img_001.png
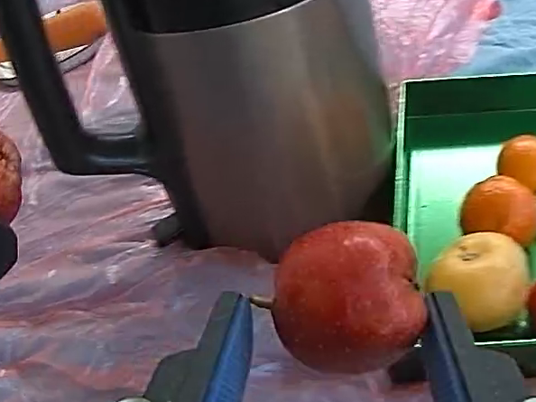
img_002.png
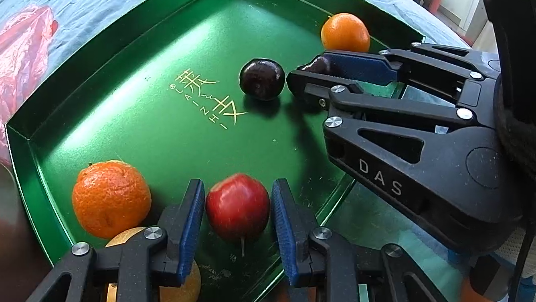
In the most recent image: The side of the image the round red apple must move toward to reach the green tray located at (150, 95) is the left.
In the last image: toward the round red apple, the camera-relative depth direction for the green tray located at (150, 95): closer
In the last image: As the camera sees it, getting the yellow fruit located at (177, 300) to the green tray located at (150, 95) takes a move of 2 inches left, 4 inches up and 4 inches forward.
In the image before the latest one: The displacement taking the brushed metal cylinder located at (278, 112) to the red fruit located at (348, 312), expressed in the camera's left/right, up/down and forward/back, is 1 inch right, 2 inches down and 6 inches back.
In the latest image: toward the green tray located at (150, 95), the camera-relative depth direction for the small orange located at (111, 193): farther
